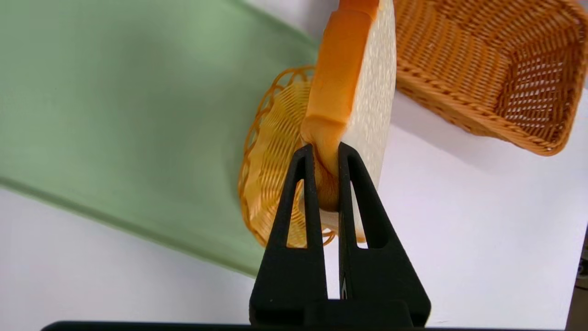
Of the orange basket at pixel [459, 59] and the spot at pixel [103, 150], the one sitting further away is the orange basket at pixel [459, 59].
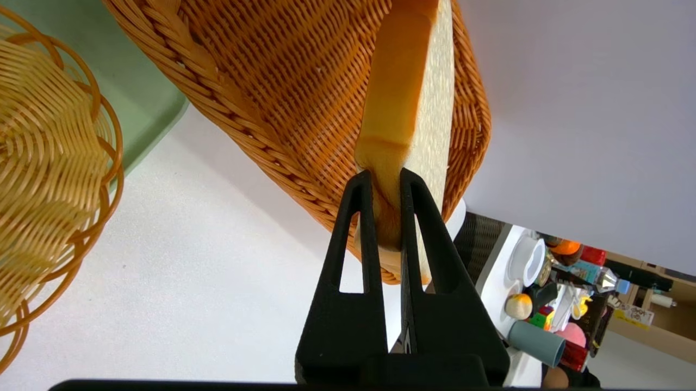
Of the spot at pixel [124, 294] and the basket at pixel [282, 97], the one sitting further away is the basket at pixel [282, 97].
